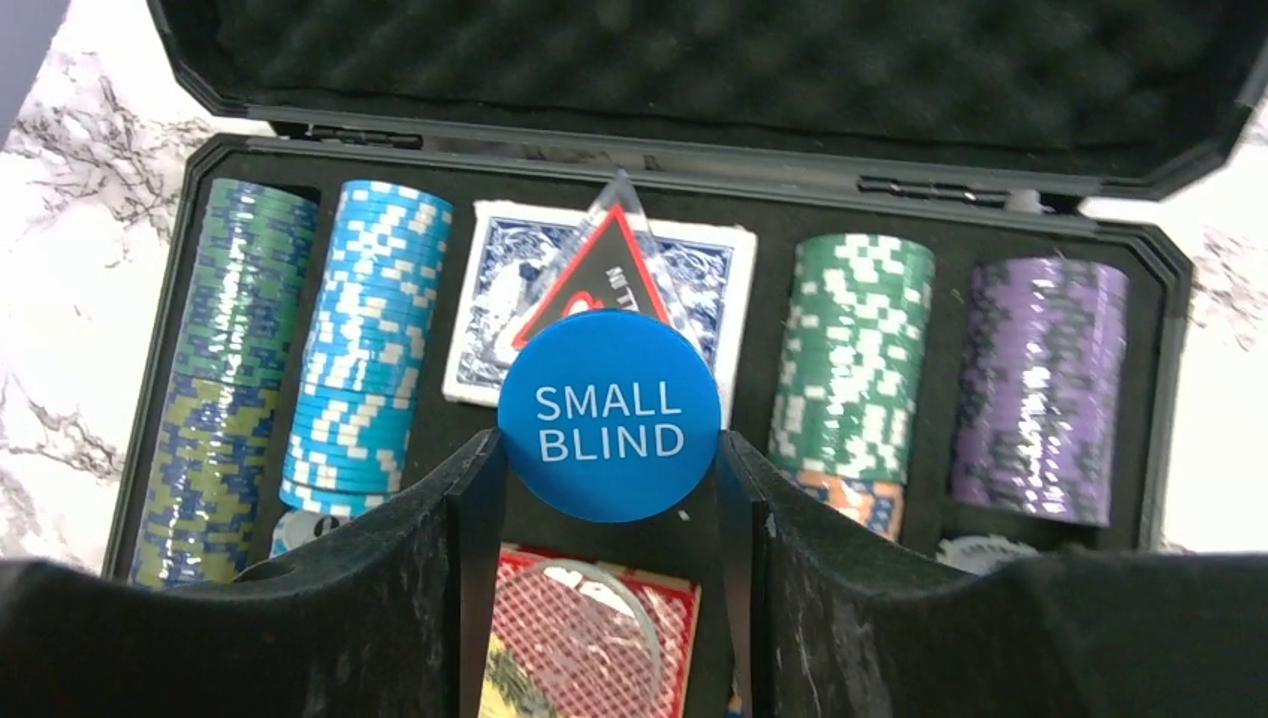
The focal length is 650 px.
Q: check: width of the blue button < 7 cm? True or false?
A: true
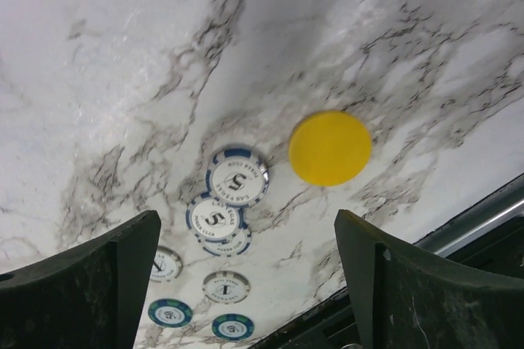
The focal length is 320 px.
Q: check: width of the yellow button < 10 cm? True or false?
A: true
